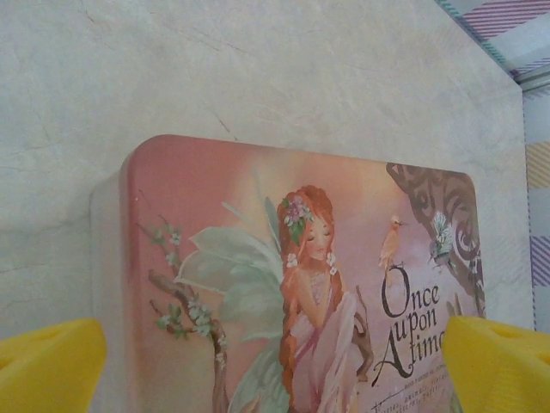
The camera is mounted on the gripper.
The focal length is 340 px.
Input: Is the gap between the camera and the surface at (352, 95) smaller than 600 millimetres?
[a] No
[b] Yes
Output: [b] Yes
Input: Is the gap between the camera and the surface at (181, 337) smaller than 61 millimetres?
[a] Yes
[b] No
Output: [b] No
Input: Is the gap between the camera and the surface at (455, 357) smaller than 40 millimetres?
[a] Yes
[b] No
Output: [b] No
